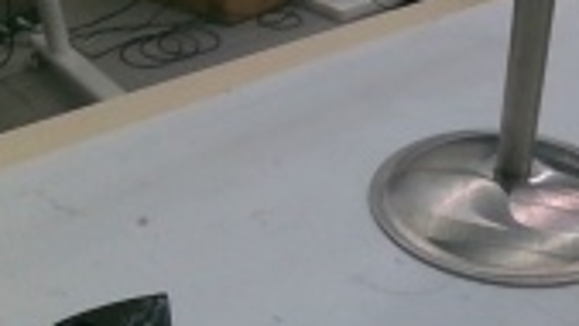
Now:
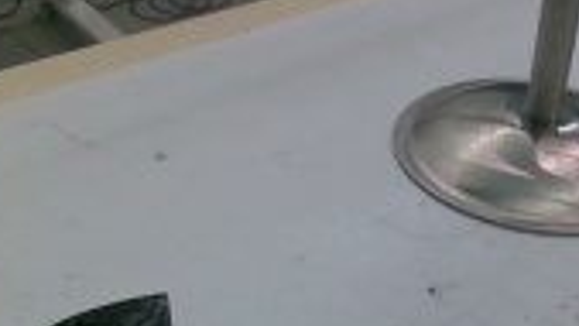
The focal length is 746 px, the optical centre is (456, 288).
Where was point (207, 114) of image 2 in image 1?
[188, 177]
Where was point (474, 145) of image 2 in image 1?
[448, 200]
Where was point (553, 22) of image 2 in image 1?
[518, 81]
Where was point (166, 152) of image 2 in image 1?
[148, 217]
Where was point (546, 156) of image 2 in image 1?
[518, 207]
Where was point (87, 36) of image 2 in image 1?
[77, 85]
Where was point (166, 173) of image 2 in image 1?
[148, 237]
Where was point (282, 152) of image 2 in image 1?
[261, 213]
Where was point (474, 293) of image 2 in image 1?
out of view
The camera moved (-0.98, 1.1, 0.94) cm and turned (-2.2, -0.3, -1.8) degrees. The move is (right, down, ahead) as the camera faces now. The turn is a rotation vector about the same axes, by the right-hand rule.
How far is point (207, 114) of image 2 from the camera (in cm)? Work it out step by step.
Same point in image 1: (188, 177)
Lens distortion: small
With the camera's turn undone = (188, 177) rotated by (2.2, 0.3, 1.8) degrees = (195, 139)
Parallax in y = 139 - 114 = 25 px
Pixels from centre = 139 - 288 = -149 px
Depth = (focal length * move down - pixels from centre * move ahead) / parallax = (746 * 1.1 - (-149) * 0.94) / 25 = (820.6 - (-140.06)) / 25 = 960.66 / 25 = 38.4 cm
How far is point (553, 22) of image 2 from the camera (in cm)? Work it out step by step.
Same point in image 1: (518, 81)
Lens distortion: small
With the camera's turn undone = (518, 81) rotated by (2.2, 0.3, 1.8) degrees = (530, 52)
Parallax in y = 52 - 22 = 30 px
Pixels from centre = 52 - 288 = -236 px
Depth = (focal length * move down - pixels from centre * move ahead) / parallax = (746 * 1.1 - (-236) * 0.94) / 30 = (820.6 - (-221.84)) / 30 = 1042.44 / 30 = 34.7 cm
